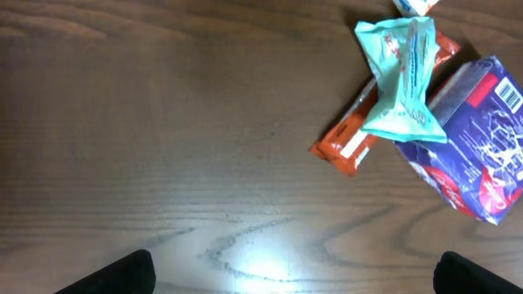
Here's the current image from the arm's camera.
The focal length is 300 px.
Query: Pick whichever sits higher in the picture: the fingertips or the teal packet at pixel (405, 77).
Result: The teal packet at pixel (405, 77).
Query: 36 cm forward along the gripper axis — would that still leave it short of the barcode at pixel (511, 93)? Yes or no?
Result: No.
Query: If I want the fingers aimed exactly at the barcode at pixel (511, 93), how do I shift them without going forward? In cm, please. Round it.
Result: 21 cm to the right and 1 cm up.
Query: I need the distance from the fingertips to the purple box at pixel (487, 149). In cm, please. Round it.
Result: Around 27 cm.
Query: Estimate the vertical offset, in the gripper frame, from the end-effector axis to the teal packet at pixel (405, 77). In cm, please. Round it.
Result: 3 cm up.
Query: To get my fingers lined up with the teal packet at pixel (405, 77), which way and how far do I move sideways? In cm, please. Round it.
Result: 10 cm to the right.
